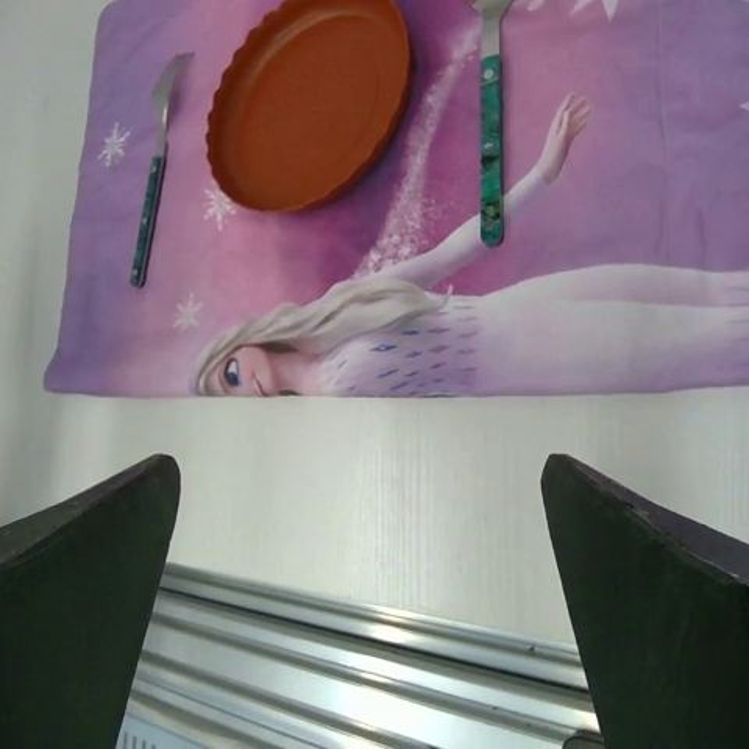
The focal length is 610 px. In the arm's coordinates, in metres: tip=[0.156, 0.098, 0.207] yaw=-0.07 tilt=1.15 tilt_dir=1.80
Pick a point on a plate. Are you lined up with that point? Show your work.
Plate: at (309, 99)
Going straight down, the gripper lands at: (572, 480)
Gap right in the picture ~ -0.170 m
Gap up in the picture ~ 0.274 m
Picture right, in the arm's axes = (cos(yaw), sin(yaw)) = (cos(-0.07), sin(-0.07)) = (0.998, -0.070)
Picture up, in the arm's axes = (-sin(yaw), cos(yaw)) = (0.070, 0.998)
Move = gap right * picture right + gap up * picture up = -0.170 * (0.998, -0.070) + 0.274 * (0.070, 0.998) = (-0.150, 0.285) m
New position = tip + move = (0.156, 0.098) + (-0.150, 0.285) = (0.006, 0.383) m
Length of the move = sqrt((-0.150)**2 + 0.285**2) = 0.322 m
Lined up (within 0.02 m)? 0.322 >= 0.02, so no
